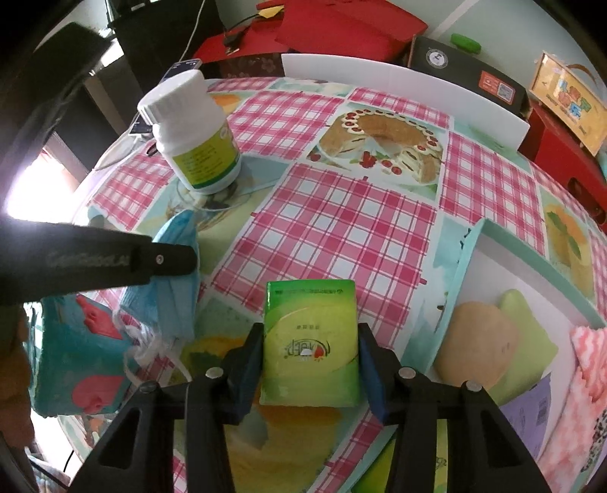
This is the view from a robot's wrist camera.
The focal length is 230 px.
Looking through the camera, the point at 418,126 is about 0.191 m away.
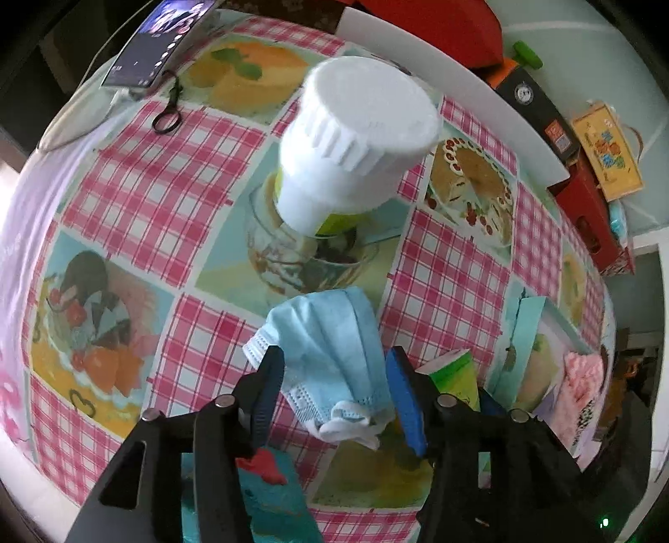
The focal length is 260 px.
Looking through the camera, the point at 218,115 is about 0.147 m away.
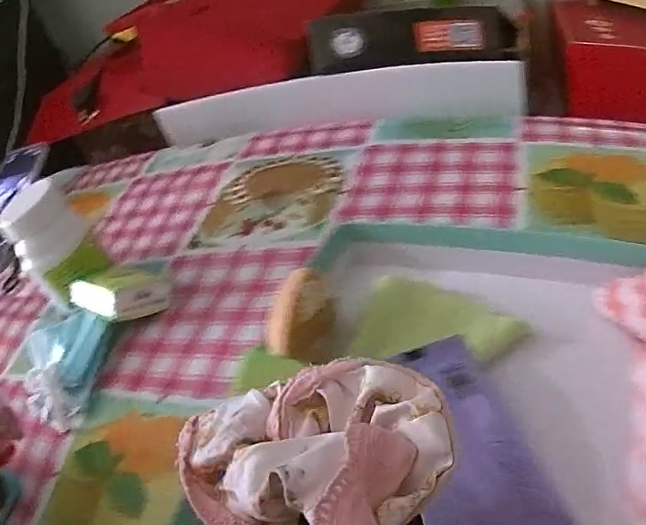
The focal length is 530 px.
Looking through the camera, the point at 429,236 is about 0.289 m away.
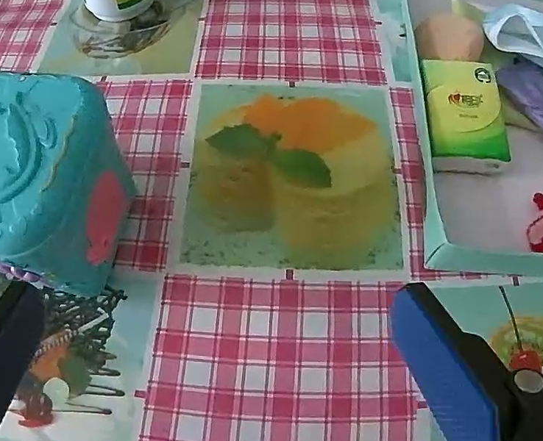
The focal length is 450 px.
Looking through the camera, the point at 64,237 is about 0.153 m away.
